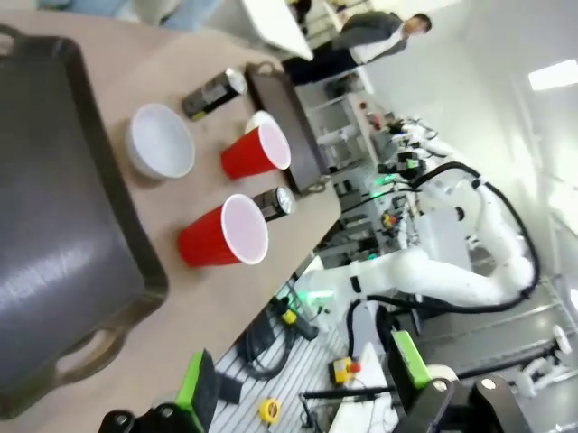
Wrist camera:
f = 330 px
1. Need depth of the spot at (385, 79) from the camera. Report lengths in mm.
Approximately 3730 mm.
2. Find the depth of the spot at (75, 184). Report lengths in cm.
Roughly 32.8 cm from the viewpoint.
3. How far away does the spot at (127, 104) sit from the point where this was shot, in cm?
43.3 cm from the camera.
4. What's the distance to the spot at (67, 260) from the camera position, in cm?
Close to 29.7 cm.
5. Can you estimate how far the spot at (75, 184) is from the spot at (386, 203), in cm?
They're about 232.2 cm apart.
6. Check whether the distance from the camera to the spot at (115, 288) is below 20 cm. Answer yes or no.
No
